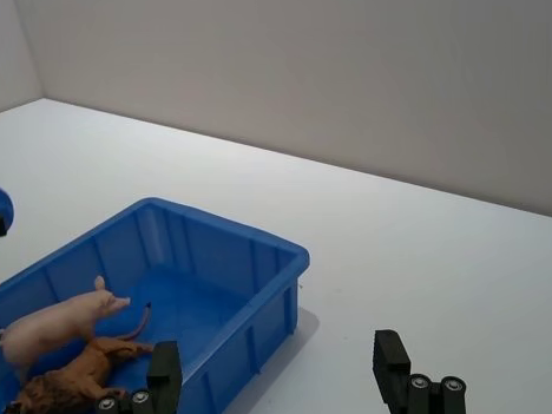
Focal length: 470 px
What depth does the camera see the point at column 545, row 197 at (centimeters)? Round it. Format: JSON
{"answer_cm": 50}
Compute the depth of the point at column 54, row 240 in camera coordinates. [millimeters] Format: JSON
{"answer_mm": 513}
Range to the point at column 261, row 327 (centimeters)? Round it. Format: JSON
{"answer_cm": 32}
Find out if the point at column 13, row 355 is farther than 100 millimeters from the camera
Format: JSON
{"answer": true}
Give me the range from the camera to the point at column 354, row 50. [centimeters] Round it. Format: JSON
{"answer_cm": 55}
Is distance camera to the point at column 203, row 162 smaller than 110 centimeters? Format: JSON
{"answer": true}
